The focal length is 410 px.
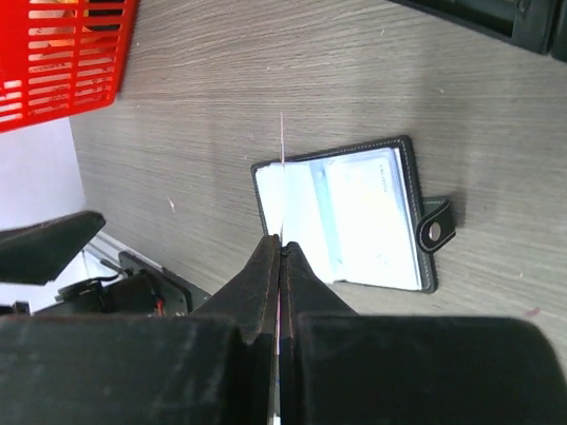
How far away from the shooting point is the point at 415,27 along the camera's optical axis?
0.229 m

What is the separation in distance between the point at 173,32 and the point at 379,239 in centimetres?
28.8

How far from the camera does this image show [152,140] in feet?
1.614

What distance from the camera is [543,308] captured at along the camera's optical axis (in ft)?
0.729

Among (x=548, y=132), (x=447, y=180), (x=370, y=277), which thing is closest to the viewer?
(x=548, y=132)

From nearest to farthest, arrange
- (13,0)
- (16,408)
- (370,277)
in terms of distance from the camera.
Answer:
(16,408) < (370,277) < (13,0)

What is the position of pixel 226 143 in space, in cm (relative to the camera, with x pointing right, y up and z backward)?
(-5.3, 6.5, -38.7)

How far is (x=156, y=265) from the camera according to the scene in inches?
22.97

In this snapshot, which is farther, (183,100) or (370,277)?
(183,100)

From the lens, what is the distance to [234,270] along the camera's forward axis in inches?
17.25

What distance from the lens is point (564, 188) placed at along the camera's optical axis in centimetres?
19.8

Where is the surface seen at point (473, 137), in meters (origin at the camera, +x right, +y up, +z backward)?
(0.104, 0.041, -0.223)

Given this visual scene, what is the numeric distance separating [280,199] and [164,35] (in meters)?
0.220

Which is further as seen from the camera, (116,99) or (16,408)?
(116,99)

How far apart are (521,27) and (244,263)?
320 mm

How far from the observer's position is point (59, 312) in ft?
1.602

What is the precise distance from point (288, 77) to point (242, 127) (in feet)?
0.242

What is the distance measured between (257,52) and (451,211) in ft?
0.636

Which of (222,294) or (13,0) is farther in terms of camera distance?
(13,0)

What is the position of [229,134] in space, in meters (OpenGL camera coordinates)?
(-0.050, 0.072, -0.380)

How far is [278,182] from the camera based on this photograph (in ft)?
1.111

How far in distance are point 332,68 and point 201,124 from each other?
0.175 meters

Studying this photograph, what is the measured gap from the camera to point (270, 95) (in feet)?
1.074
